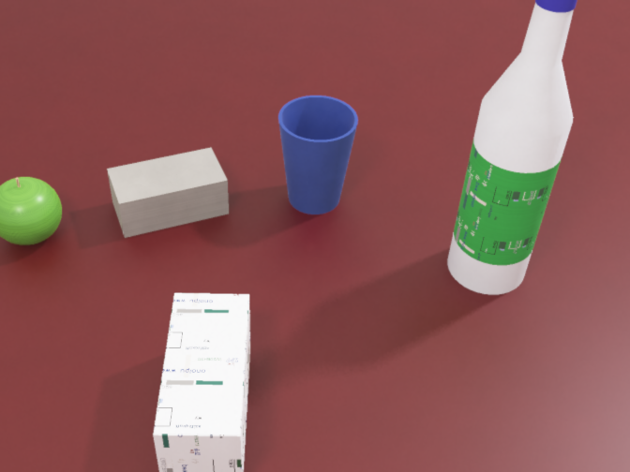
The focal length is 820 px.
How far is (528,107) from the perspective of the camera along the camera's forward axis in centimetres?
65.2

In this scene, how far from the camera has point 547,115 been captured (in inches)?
25.74

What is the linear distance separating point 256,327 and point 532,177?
0.276 m

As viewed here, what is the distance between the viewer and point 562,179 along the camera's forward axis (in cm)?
91.9

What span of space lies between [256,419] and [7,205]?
313 mm

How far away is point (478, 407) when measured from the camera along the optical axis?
2.272 ft

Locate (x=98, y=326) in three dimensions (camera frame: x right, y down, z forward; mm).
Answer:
(-194, 81, 740)

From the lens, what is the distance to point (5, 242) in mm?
812

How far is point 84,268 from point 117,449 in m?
0.208

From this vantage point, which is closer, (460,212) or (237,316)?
(237,316)

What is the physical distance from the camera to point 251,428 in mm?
669

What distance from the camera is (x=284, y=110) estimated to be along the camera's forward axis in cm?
81.8

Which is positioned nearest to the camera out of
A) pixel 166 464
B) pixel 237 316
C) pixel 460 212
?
pixel 166 464

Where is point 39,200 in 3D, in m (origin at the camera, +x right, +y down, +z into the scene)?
(-0.260, -0.033, 0.777)

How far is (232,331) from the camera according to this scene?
2.131ft

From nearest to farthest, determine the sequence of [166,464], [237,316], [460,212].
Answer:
[166,464] < [237,316] < [460,212]

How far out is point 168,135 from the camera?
3.111ft

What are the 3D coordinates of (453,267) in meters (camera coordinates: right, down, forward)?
(0.134, 0.030, 0.797)

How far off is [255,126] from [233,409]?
45.0cm

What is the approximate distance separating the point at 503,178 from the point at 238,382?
0.915 ft

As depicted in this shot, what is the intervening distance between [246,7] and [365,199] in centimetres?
43.6

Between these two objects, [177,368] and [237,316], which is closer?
[177,368]
